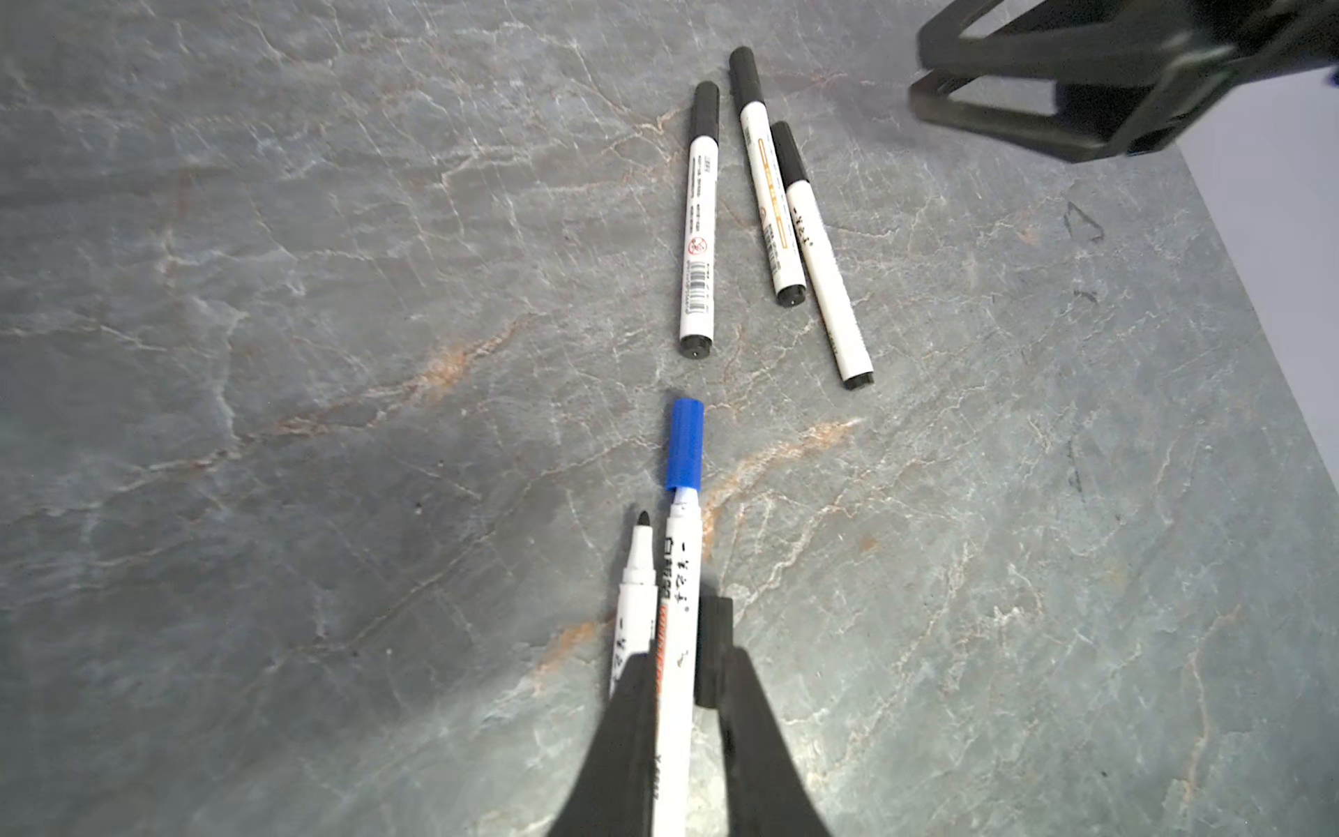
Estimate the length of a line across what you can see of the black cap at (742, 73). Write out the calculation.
Physical span ≈ 3.1 cm
Edge pixels: (737, 49), (749, 103)
Apparent span = √((749 - 737)² + (103 - 49)²) = 55 px
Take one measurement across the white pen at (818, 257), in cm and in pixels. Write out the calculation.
Physical span ≈ 13.7 cm
Edge pixels: (774, 124), (861, 386)
Apparent span = √((861 - 774)² + (386 - 124)²) = 276 px
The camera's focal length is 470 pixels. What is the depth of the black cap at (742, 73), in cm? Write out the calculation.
Distance = focal length × physical span / apparent span = 470 × 3.1 / 55 = 26.5 cm
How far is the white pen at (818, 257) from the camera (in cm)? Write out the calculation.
Distance = focal length × physical span / apparent span = 470 × 13.7 / 276 = 23.3 cm
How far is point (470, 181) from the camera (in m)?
0.19
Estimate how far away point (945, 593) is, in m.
0.23
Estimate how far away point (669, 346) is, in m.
0.20
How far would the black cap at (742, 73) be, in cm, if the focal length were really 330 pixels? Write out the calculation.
Distance = focal length × physical span / apparent span = 330 × 3.1 / 55 = 18.6 cm
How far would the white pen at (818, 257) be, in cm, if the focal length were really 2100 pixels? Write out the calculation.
Distance = focal length × physical span / apparent span = 2100 × 13.7 / 276 = 104.2 cm
